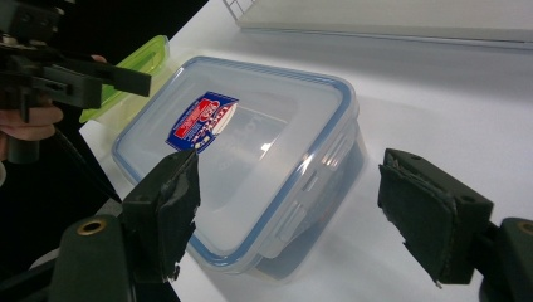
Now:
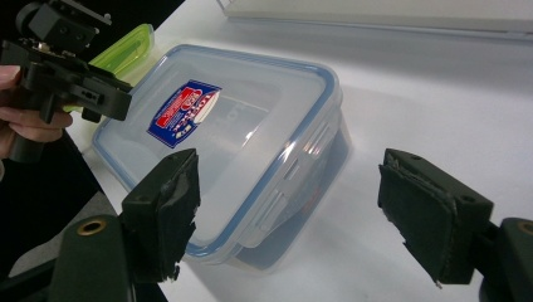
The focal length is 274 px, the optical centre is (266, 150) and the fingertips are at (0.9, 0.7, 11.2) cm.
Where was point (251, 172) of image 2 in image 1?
[270, 184]
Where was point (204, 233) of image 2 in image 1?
[224, 243]
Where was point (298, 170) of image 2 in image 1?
[316, 181]
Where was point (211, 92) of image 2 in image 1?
[229, 103]
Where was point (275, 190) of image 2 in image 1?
[295, 201]
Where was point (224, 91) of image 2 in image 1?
[241, 102]
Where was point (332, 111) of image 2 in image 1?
[349, 123]
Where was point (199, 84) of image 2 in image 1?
[215, 96]
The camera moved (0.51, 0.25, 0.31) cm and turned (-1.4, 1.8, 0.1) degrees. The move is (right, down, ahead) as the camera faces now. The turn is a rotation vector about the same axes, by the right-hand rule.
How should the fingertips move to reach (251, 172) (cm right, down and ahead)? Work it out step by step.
Match in image 1: (270, 184)
Lens distortion: small
Corrected for the turn = (270, 184) rotated by (1.4, -1.8, -0.1) degrees = (261, 177)
Shift in x = 261 - 251 = 10 px
Pixels from centre = 261 - 266 = -5 px
Depth = (focal length * move right - pixels from centre * move ahead) / shift = (274 * 0.51 - (-5) * 0.31) / 10 = (139.74 - (-1.55)) / 10 = 141.29 / 10 = 14.1 cm
Right of the camera = (x - centre x) * depth / focal length = (251 - 266) * 14.1 / 274 = -0.8 cm
Down from the camera = (y - centre y) * depth / focal length = (172 - 150) * 14.1 / 274 = 1.1 cm
From the fingertips = (right, down, depth) - fingertips = (-0.8, 1.1, 14.1) - (0.9, 0.7, 11.2) = (-1.7, 0.4, 2.9) cm
Between the fingers? no
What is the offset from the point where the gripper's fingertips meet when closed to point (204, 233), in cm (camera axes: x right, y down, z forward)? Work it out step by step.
Match in image 1: (224, 243)
Lens distortion: small
Corrected for the turn = (224, 243) rotated by (1.4, -1.8, -0.1) degrees = (216, 236)
Shift in x = 216 - 204 = 12 px
Pixels from centre = 216 - 266 = -50 px
Depth = (focal length * move right - pixels from centre * move ahead) / shift = (274 * 0.51 - (-50) * 0.31) / 12 = (139.74 - (-15.5)) / 12 = 155.24 / 12 = 12.9 cm
Right of the camera = (x - centre x) * depth / focal length = (204 - 266) * 12.9 / 274 = -2.9 cm
Down from the camera = (y - centre y) * depth / focal length = (233 - 150) * 12.9 / 274 = 3.9 cm
From the fingertips = (right, down, depth) - fingertips = (-2.9, 3.9, 12.9) - (0.9, 0.7, 11.2) = (-3.8, 3.2, 1.7) cm
Between the fingers? no
